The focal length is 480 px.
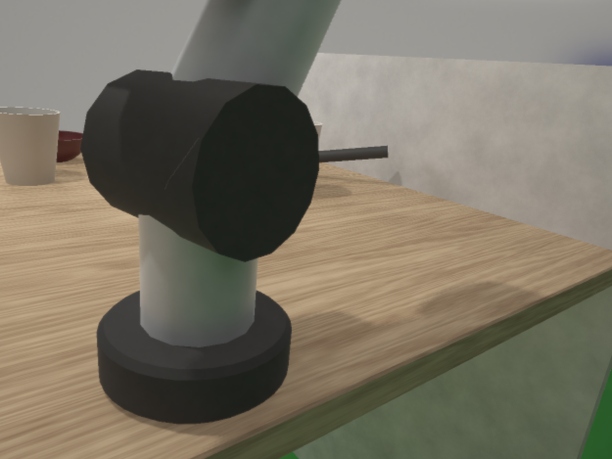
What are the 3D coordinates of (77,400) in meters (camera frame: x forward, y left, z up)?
(0.266, 0.128, -0.096)

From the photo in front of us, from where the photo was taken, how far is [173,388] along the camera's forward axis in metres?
0.245

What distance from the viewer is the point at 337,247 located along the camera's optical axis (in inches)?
21.44

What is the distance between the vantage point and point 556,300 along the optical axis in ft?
1.582

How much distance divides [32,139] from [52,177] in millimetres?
67

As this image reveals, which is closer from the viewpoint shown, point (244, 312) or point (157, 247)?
point (157, 247)

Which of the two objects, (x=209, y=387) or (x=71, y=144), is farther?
(x=71, y=144)

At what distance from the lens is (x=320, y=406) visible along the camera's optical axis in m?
0.286

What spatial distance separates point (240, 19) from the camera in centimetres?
24.1

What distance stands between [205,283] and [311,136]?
0.098 metres

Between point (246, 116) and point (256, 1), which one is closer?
point (246, 116)

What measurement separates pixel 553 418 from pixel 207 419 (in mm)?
661

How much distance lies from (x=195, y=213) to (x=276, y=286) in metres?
0.229

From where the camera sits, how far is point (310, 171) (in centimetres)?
26.7

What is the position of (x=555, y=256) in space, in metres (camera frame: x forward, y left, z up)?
(0.583, -0.306, -0.034)

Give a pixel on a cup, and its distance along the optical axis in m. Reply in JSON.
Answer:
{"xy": [26, 144], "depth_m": 0.641}

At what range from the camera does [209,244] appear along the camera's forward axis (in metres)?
0.224

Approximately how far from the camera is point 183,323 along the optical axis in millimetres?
261
